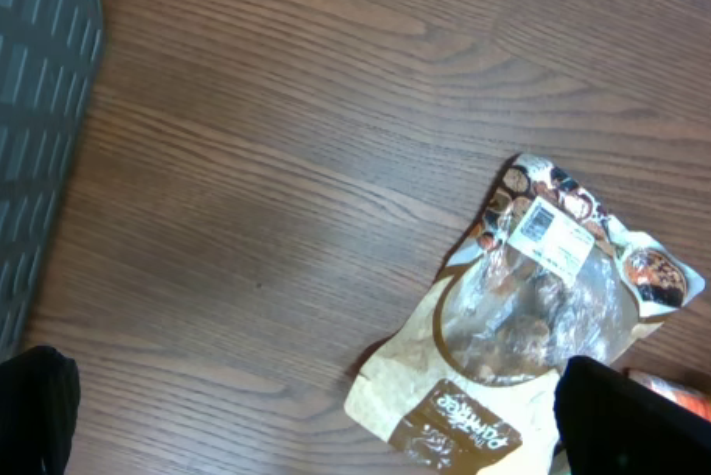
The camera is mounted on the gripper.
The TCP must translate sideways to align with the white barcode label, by six inches to the right.
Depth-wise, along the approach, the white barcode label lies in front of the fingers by nine inches.
